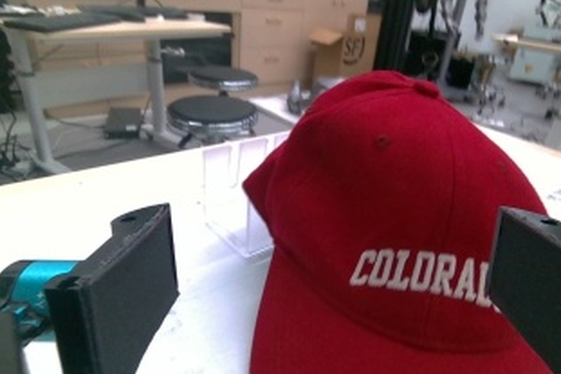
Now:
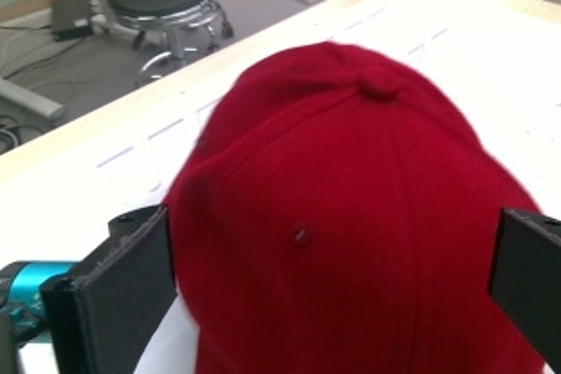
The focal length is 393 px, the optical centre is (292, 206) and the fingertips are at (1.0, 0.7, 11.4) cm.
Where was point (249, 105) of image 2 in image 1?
[340, 92]
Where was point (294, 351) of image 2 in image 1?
[366, 229]
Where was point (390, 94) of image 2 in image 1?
[434, 94]
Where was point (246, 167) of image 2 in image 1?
[345, 111]
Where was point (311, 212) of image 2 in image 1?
[389, 130]
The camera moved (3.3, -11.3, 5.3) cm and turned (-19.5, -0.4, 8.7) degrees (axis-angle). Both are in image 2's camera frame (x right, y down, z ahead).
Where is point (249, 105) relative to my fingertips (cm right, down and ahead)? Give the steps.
In image 1: (340, 92)
Lens distortion: small
With the camera's turn undone = (340, 92) rotated by (19.5, 0.4, -8.7) degrees = (319, -84)
Parallax in y = -84 - 105 = -189 px
Pixels from centre = -84 - 206 = -290 px
Depth = (focal length * move down - pixels from centre * move ahead) / parallax = (393 * (-11.3) - (-290) * 5.3) / (-189) = (-4440.9 - (-1537)) / (-189) = -2903.9 / (-189) = 15.4 cm
Right of the camera = (x - centre x) * depth / focal length = (249 - 292) * 15.4 / 393 = -1.7 cm
Down from the camera = (y - centre y) * depth / focal length = (105 - 206) * 15.4 / 393 = -4.0 cm
Offset = (right, down, depth) - fingertips = (-1.7, -4.0, 15.4) - (1.0, 0.7, 11.4) = (-2.7, -4.7, 4.0) cm
Between the fingers? no
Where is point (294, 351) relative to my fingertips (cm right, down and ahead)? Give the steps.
In image 1: (366, 229)
Lens distortion: small
With the camera's turn undone = (366, 229) rotated by (19.5, 0.4, -8.7) degrees = (364, 80)
Parallax in y = 80 - 351 = -271 px
Pixels from centre = 80 - 206 = -126 px
Depth = (focal length * move down - pixels from centre * move ahead) / parallax = (393 * (-11.3) - (-126) * 5.3) / (-271) = (-4440.9 - (-667.8)) / (-271) = -3773.1 / (-271) = 13.9 cm
Right of the camera = (x - centre x) * depth / focal length = (294 - 292) * 13.9 / 393 = 0.1 cm
Down from the camera = (y - centre y) * depth / focal length = (351 - 206) * 13.9 / 393 = 5.1 cm
Offset = (right, down, depth) - fingertips = (0.1, 5.1, 13.9) - (1.0, 0.7, 11.4) = (-0.9, 4.4, 2.5) cm
Between the fingers? no
